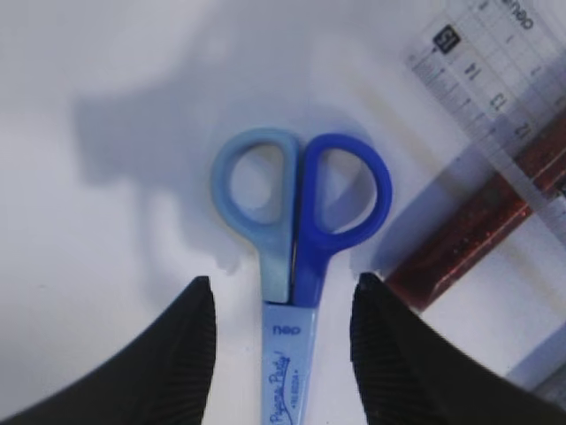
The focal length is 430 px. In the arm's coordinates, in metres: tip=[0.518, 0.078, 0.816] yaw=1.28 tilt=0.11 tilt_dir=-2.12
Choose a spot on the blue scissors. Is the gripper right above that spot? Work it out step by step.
Blue scissors: at (295, 250)
Spot straight below the gripper: (284, 259)
Error right in the image: about 0.003 m
Error up in the image: about 0.003 m
Image right, in the arm's axes = (cos(yaw), sin(yaw)) = (cos(1.28), sin(1.28)) = (0.287, 0.958)
Image up, in the arm's axes = (-sin(yaw), cos(yaw)) = (-0.958, 0.287)
Move = error right * image right + error up * image up = 0.003 * (0.287, 0.958) + 0.003 * (-0.958, 0.287) = (-0.002, 0.004) m
Target = tip + move = (0.518, 0.078) + (-0.002, 0.004) = (0.516, 0.082) m
Distance to move = sqrt((-0.002)^2 + 0.004^2) = 0.004 m
Lined up (within 0.02 m)? 0.004 < 0.02, so yes
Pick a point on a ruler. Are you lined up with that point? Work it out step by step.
Ruler: at (488, 59)
Spot straight below the gripper: (284, 259)
Error right in the image: about 0.051 m
Error up in the image: about 0.059 m
Image right, in the arm's axes = (cos(yaw), sin(yaw)) = (cos(1.28), sin(1.28)) = (0.287, 0.958)
Image up, in the arm's axes = (-sin(yaw), cos(yaw)) = (-0.958, 0.287)
Move = error right * image right + error up * image up = 0.051 * (0.287, 0.958) + 0.059 * (-0.958, 0.287) = (-0.042, 0.066) m
Target = tip + move = (0.518, 0.078) + (-0.042, 0.066) = (0.476, 0.144) m
Distance to move = sqrt((-0.042)^2 + 0.066^2) = 0.078 m
Lined up (within 0.02 m)? 0.078 >= 0.02, so no
